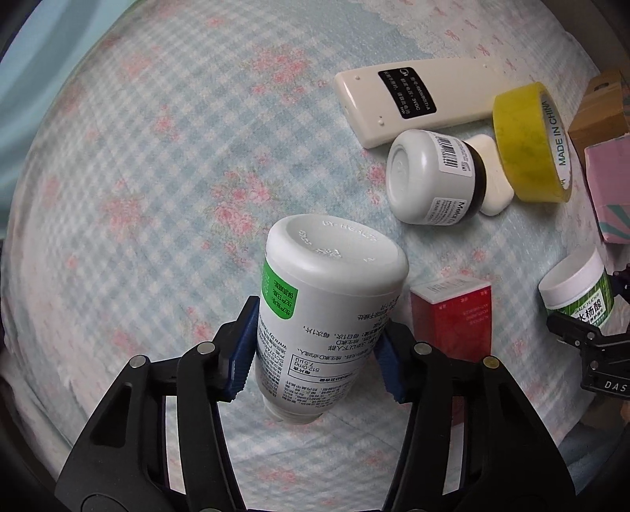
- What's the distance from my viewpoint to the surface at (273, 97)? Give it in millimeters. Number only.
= 138
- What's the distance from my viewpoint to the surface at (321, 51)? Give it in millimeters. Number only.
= 137
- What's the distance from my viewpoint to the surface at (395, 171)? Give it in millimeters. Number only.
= 130
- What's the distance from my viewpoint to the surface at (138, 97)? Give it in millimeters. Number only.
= 136
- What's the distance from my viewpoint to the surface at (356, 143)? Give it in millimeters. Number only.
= 139
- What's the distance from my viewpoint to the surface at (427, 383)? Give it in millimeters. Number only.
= 58
